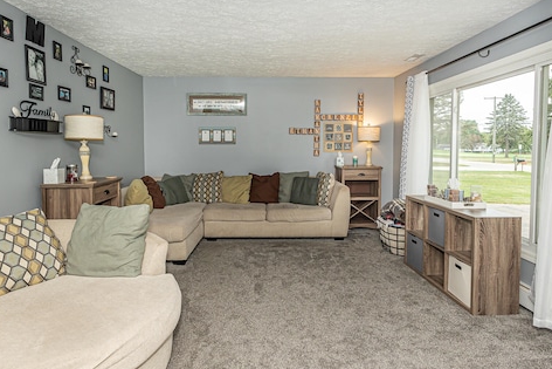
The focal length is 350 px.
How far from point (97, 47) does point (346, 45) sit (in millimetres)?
2854

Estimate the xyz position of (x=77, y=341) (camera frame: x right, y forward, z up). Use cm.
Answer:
(-89, 160, -70)

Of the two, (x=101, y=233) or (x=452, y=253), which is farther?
(x=452, y=253)

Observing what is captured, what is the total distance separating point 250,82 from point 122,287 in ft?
13.7

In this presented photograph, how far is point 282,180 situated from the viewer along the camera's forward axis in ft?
17.7

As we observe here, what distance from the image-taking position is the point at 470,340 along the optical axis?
246 cm

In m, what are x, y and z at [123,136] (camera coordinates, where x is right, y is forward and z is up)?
(-2.20, 4.90, 0.70)

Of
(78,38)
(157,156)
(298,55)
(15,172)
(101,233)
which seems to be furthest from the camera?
(157,156)

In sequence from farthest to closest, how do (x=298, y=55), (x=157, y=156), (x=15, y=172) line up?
(x=157, y=156)
(x=298, y=55)
(x=15, y=172)

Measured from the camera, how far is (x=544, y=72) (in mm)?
2846

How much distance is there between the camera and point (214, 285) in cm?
338

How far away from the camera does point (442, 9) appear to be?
2.81m

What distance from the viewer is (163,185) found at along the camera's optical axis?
495 cm

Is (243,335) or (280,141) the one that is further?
(280,141)

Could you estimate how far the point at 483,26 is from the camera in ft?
10.6

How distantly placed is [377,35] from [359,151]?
2609mm

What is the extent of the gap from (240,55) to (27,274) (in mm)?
3146

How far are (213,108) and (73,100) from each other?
2.34 m

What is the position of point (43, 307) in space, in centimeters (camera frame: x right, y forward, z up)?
(-125, 190, -66)

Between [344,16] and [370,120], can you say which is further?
[370,120]

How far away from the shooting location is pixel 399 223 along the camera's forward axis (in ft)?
14.3

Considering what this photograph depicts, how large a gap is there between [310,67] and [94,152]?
10.0 ft

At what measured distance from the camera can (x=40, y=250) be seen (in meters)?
2.29
